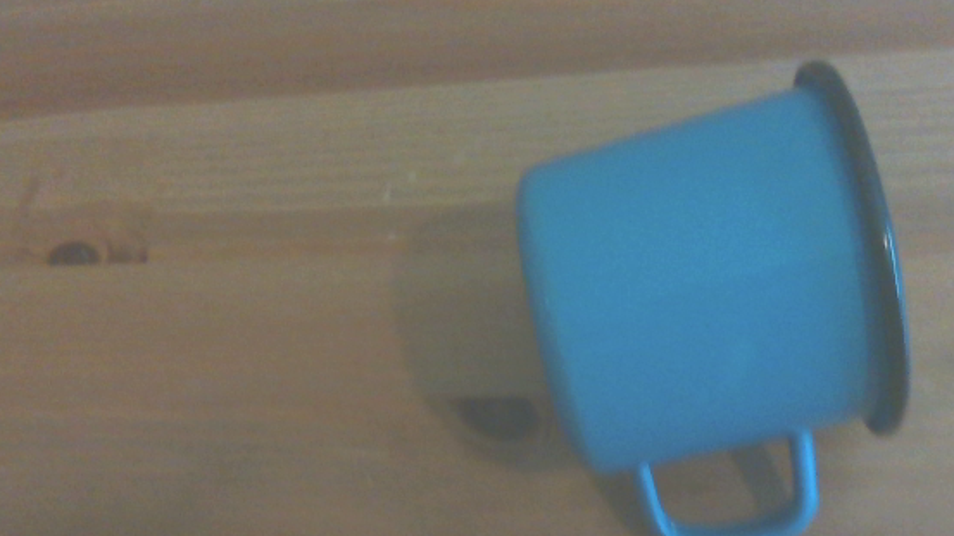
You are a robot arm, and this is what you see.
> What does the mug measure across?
0.080 m
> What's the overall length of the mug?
0.117 m
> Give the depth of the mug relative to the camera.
0.234 m
